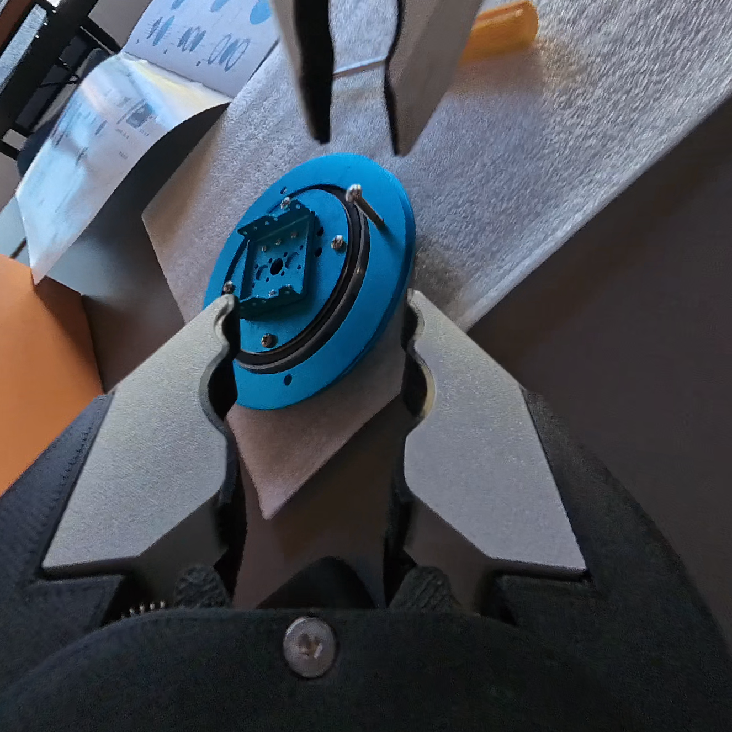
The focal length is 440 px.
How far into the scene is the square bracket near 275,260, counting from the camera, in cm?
It's about 20 cm away.
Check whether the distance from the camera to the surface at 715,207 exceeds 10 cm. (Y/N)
Y
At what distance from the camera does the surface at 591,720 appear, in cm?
Approximately 5 cm.
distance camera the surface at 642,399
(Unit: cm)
That's 14 cm.
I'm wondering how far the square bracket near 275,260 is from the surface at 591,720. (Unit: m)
Just about 0.18 m.
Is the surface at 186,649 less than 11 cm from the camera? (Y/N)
Y
